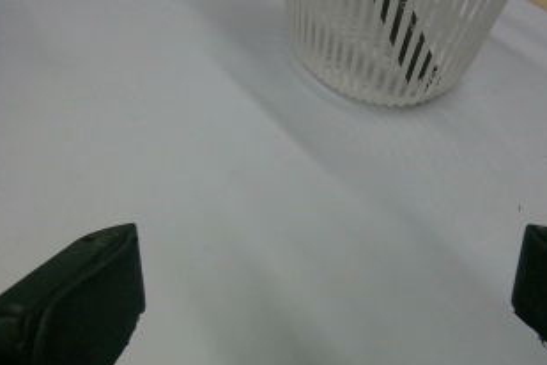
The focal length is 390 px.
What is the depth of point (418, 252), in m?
0.199
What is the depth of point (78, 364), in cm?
6.4
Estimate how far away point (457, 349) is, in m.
0.176
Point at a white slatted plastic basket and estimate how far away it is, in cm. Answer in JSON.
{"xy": [388, 48], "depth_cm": 20.5}
